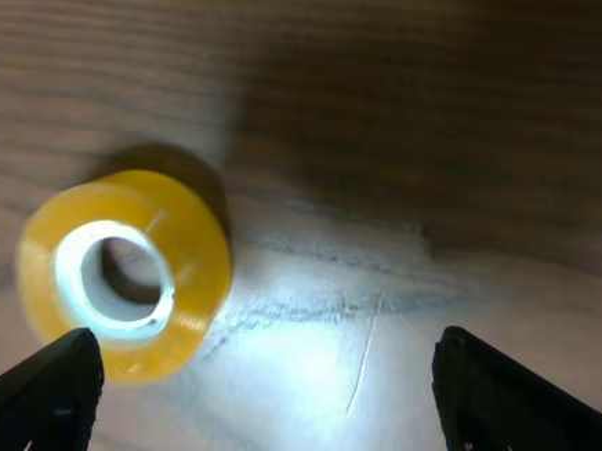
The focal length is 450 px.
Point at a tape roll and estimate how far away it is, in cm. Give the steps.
Pixel: (136, 207)
Edge pixels: (36, 214), (210, 323)
Apparent span = √((210 - 36)² + (323 - 214)²) = 205 px
Real span ≈ 5.5 cm
Distance from the camera = focal length × real span / apparent span = 450 × 5.5 / 205 = 12.1 cm
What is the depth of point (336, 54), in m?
0.108
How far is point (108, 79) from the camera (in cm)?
12.0
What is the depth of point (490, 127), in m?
0.105
